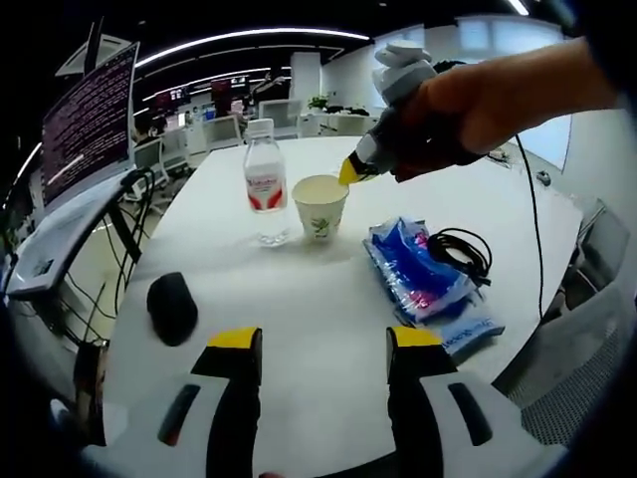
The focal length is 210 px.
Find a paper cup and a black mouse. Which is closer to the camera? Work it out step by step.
Paper cup: at (319, 196), depth ~ 28.2 cm
Black mouse: at (171, 306), depth ~ 18.2 cm
Comparison: 18.2 < 28.2
Closer to the camera: black mouse
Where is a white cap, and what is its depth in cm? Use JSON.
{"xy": [260, 128], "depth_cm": 21.6}
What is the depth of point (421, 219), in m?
0.374
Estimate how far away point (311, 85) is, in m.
5.020
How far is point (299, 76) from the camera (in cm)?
475.1
